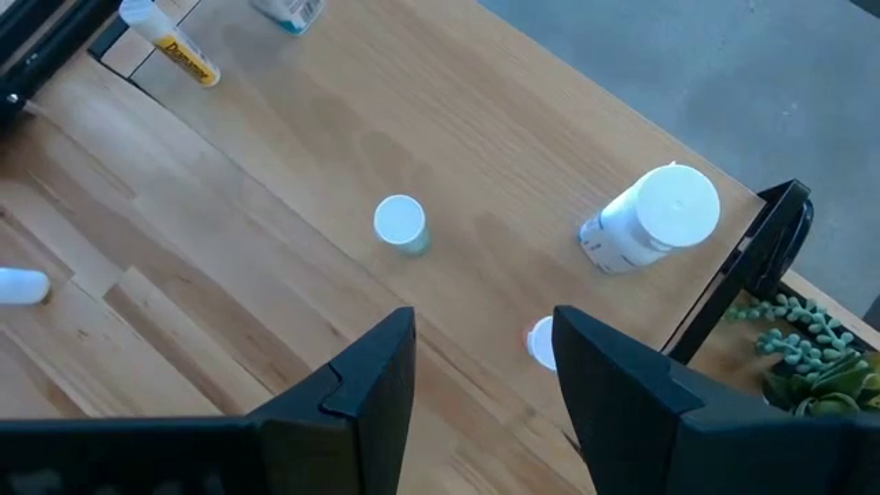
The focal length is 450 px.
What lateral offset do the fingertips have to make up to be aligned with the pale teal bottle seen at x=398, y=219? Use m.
left by 0.037

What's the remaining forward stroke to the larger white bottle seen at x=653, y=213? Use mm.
101

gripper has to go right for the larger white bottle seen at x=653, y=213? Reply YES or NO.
YES

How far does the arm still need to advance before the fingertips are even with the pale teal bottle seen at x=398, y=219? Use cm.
12.5

